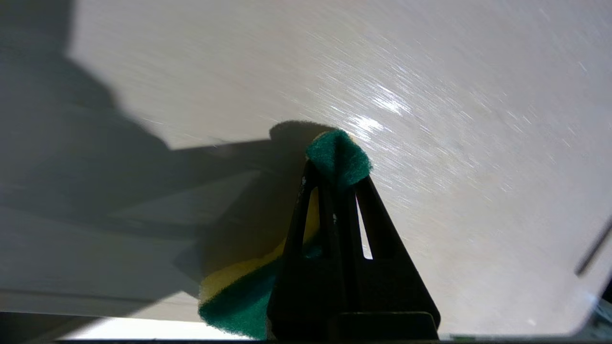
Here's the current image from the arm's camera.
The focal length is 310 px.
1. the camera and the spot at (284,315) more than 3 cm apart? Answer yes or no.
yes
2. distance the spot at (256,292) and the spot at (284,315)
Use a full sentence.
In the real scene, the spot at (256,292) and the spot at (284,315) are separated by 5.5 cm, point to point.
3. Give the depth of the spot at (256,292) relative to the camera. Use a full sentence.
The distance from the camera to the spot at (256,292) is 12.0 cm.
